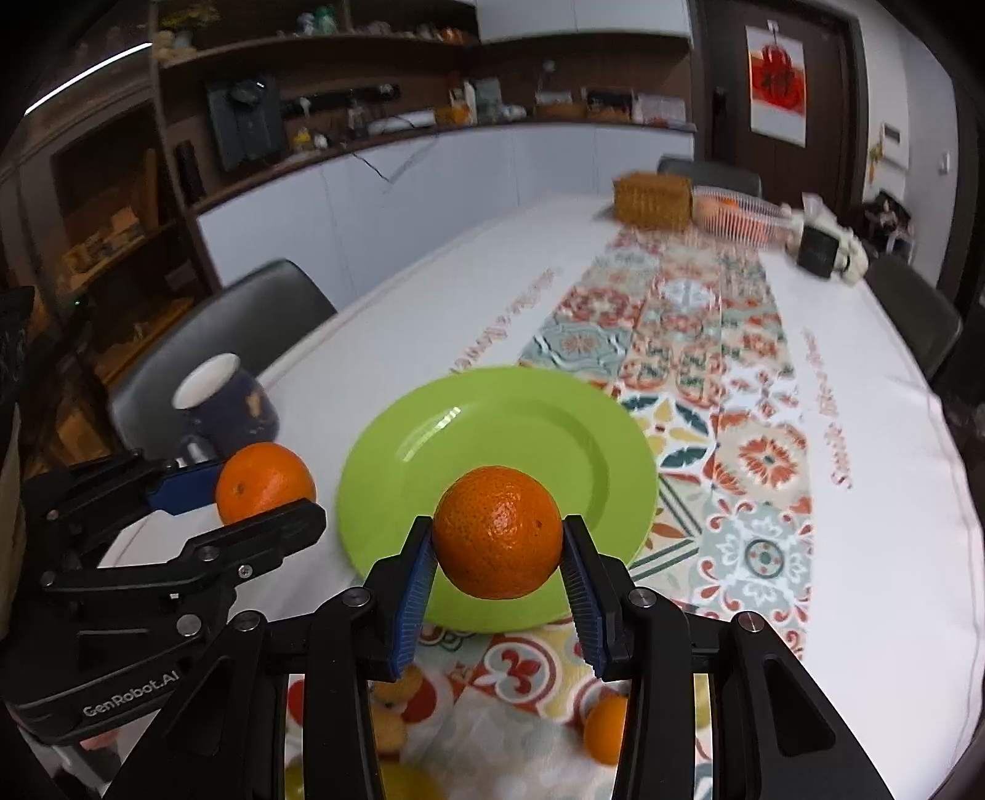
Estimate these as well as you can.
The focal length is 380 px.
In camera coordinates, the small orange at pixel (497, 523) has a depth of 10.3cm.
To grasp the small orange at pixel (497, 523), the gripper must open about 3.9cm.
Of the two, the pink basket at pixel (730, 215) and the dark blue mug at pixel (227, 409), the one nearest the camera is the dark blue mug.
